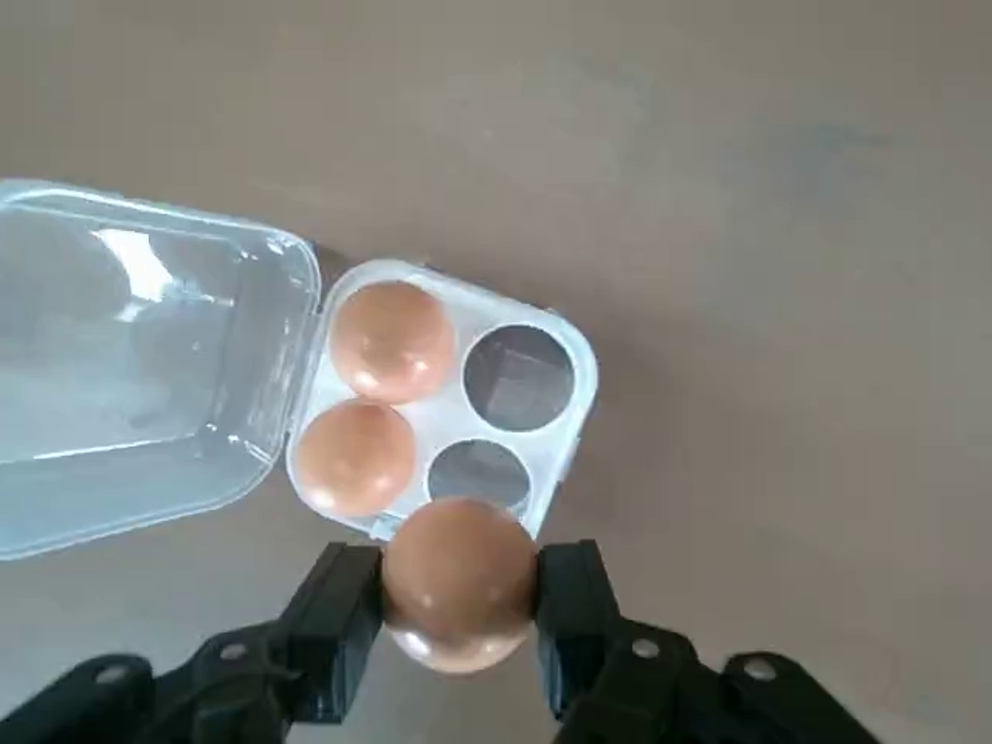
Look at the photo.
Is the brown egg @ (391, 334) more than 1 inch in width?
yes
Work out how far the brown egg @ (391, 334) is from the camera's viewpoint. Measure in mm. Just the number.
195
